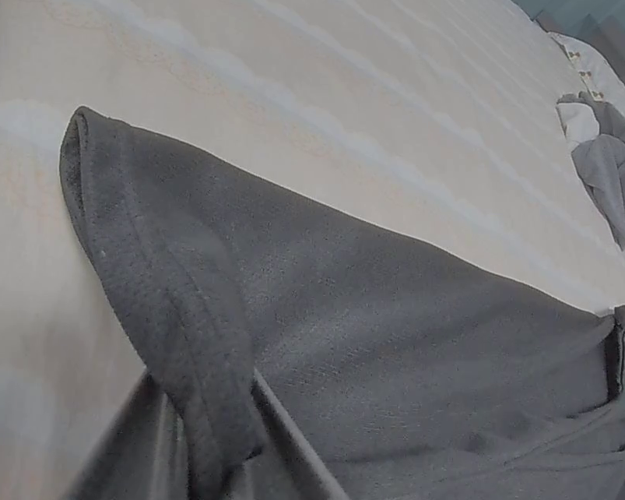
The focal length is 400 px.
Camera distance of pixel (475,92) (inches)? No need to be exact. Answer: about 14 inches
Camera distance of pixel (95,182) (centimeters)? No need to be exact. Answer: about 10 centimeters
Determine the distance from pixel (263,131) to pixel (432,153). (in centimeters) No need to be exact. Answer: about 13 centimeters
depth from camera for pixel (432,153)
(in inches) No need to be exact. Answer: about 10 inches
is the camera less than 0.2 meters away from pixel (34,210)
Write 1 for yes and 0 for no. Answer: 1
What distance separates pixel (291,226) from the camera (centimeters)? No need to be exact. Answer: about 15 centimeters
